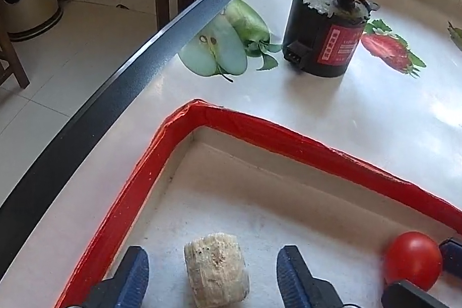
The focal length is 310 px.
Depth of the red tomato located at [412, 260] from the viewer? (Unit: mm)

120 millimeters

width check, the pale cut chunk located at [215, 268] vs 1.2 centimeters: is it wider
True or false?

True

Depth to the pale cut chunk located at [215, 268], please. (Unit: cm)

11.6 centimeters

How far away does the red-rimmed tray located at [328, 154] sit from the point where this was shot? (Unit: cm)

14.3 centimeters

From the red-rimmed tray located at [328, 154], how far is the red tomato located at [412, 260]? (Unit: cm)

6.7 centimeters

